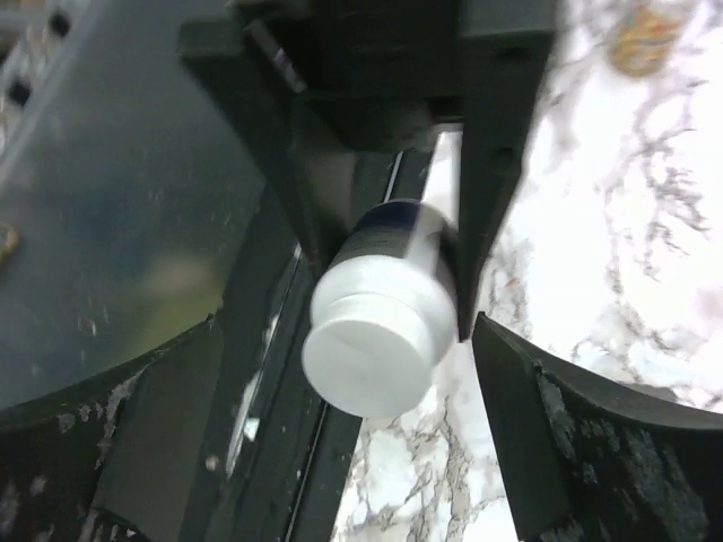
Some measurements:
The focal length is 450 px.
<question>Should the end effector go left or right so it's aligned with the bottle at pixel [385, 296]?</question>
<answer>right</answer>
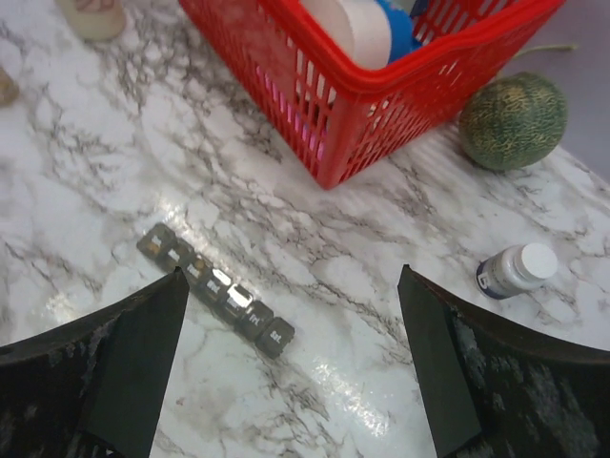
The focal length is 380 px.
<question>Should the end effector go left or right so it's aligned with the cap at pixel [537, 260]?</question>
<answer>right</answer>
